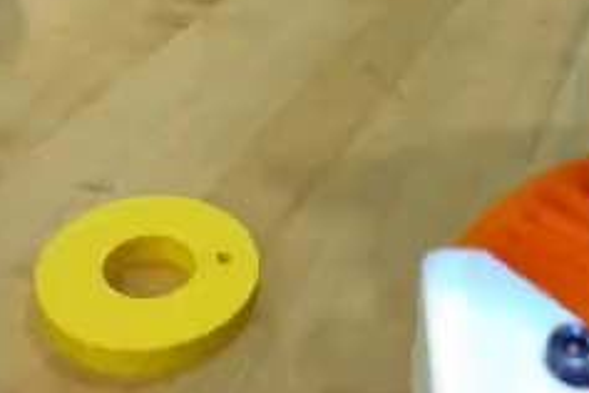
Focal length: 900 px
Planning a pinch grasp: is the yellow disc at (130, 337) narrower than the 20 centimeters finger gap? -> yes
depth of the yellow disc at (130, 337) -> Approximately 33.7 centimeters.
